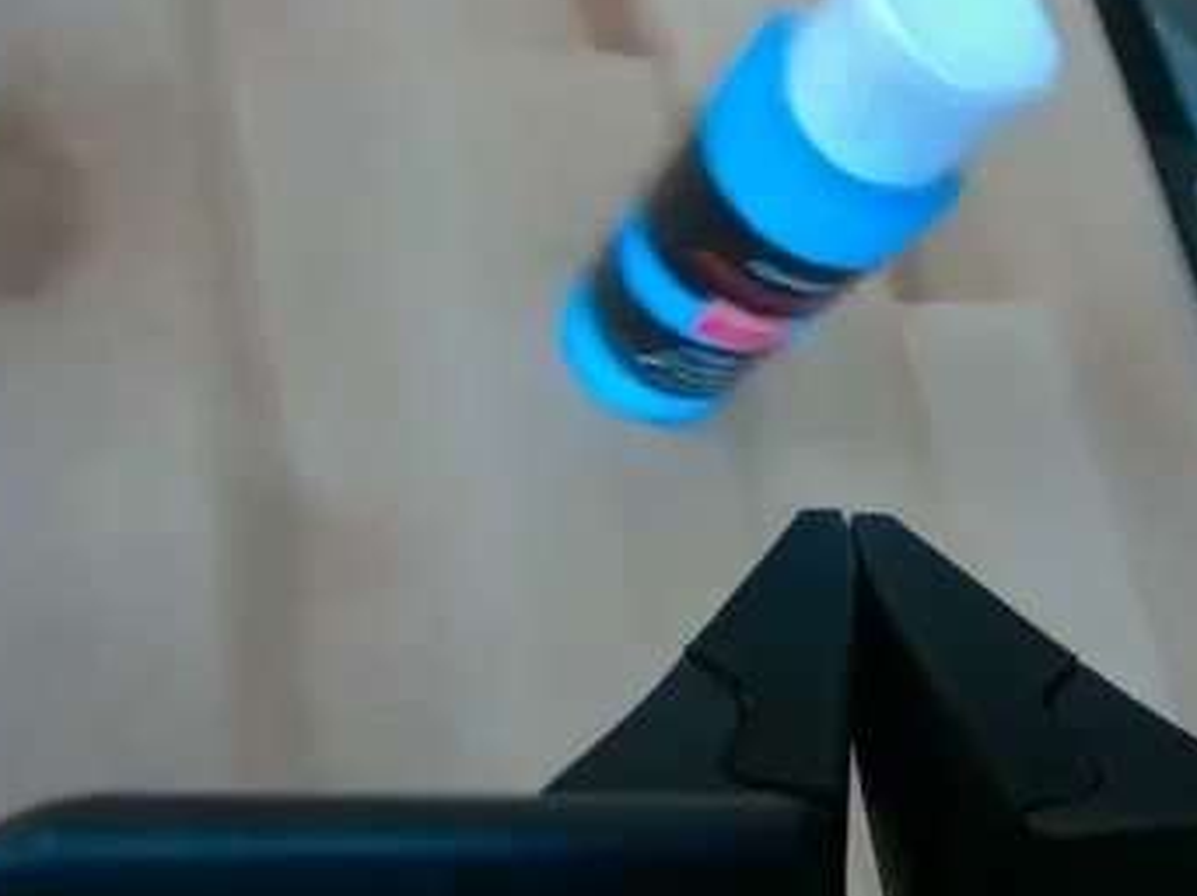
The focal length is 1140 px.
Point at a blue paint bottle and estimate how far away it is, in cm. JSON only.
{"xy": [880, 78], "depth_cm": 13.0}
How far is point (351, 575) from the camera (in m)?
0.175
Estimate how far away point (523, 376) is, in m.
0.199
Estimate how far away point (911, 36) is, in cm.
12.6
